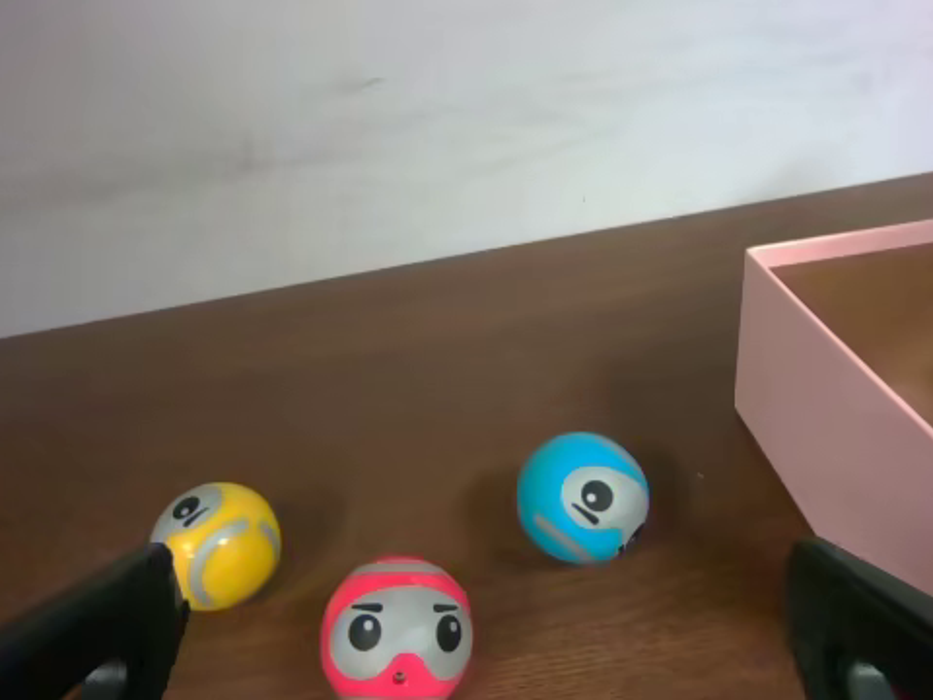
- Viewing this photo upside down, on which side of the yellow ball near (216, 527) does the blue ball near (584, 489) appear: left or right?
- left
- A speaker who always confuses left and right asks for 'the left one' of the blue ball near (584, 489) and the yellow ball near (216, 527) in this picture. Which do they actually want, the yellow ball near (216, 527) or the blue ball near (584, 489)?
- the blue ball
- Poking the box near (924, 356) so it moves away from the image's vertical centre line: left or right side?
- left
